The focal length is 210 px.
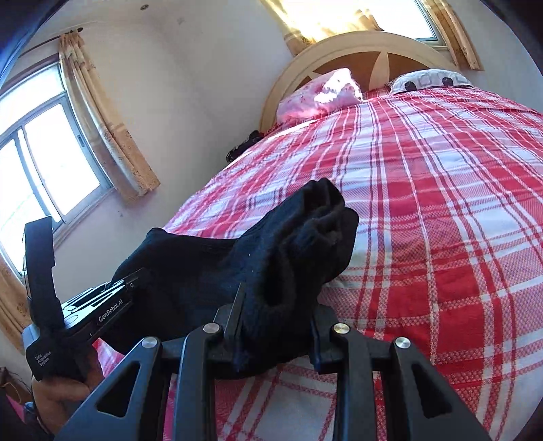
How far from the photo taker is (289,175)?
0.42 m

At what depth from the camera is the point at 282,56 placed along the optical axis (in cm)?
126.5

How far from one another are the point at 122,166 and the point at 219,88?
121.2 centimetres

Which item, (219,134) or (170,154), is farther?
(219,134)

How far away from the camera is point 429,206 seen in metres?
0.18

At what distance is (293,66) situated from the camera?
1.28m

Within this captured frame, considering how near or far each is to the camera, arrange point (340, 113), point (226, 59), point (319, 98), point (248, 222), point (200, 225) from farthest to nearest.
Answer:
point (226, 59), point (319, 98), point (340, 113), point (200, 225), point (248, 222)

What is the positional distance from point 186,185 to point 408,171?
5.496ft

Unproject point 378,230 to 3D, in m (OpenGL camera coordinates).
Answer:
(0.111, 0.003, -0.201)

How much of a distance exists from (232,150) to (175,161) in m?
0.50

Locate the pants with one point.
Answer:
(299, 237)

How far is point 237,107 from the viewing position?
1.70 meters

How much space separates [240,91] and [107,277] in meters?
1.88

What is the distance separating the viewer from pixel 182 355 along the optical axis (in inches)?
2.33

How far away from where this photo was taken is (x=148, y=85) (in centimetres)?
129.0

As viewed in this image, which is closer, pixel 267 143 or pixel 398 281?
pixel 398 281

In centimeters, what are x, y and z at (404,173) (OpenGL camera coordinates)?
(19.1, 8.7, -25.2)

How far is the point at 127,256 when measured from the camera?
3.887 feet
